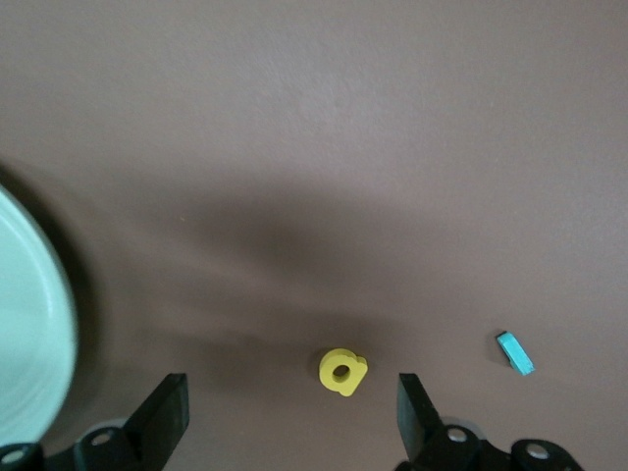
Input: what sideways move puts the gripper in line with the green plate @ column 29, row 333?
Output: left: 5.7 inches
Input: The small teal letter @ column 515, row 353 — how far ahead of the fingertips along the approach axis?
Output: 2.3 inches
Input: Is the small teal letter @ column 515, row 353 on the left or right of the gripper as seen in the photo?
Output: right
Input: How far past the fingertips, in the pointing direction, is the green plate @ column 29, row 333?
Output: 1.6 inches
